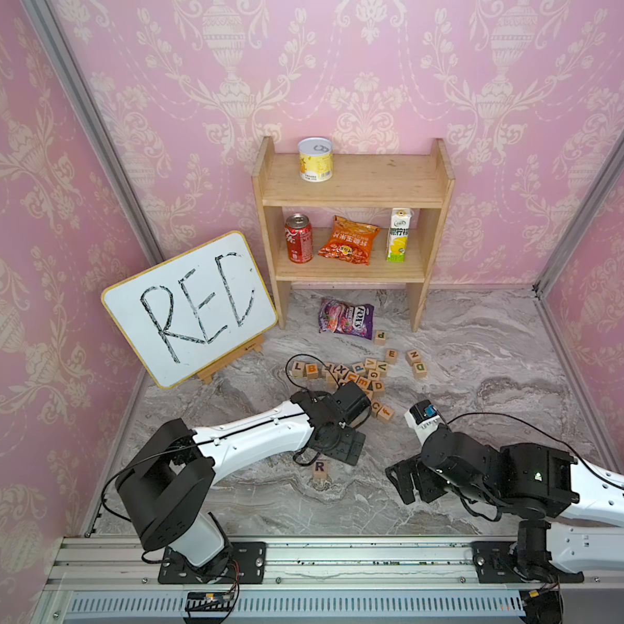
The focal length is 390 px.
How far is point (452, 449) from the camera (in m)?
0.50
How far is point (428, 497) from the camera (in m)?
0.60
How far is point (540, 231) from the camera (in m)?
1.10
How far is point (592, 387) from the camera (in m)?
1.04
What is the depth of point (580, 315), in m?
1.08
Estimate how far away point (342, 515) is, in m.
0.81
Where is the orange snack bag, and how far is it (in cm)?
(352, 241), 98.8 cm
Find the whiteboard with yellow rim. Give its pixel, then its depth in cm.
(186, 313), 91.4 cm
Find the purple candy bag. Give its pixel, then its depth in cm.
(335, 315), 111.0 cm
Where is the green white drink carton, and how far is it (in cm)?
(398, 234), 92.4 cm
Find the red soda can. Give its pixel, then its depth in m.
(298, 232), 0.909 m
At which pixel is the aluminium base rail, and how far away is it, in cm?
(437, 582), 74.6 cm
